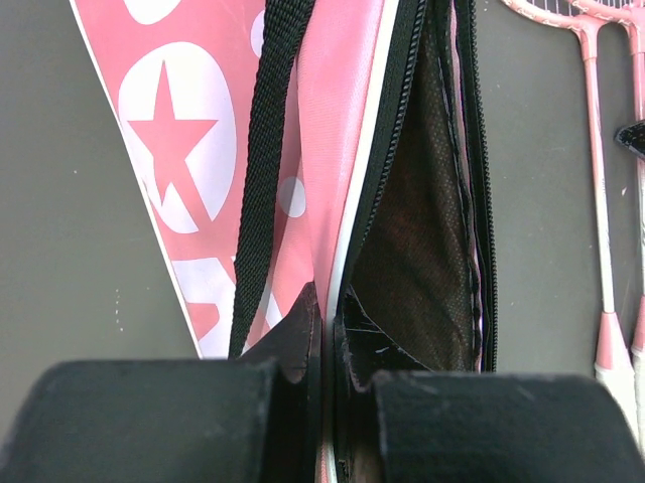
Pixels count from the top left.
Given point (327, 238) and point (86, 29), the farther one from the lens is point (86, 29).
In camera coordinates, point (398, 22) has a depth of 10cm.
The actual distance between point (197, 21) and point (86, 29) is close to 7cm.
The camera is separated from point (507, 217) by 30cm.
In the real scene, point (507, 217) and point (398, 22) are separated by 23cm, point to point.
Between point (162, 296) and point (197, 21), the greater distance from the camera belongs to point (162, 296).
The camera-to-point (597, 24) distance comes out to 29cm.
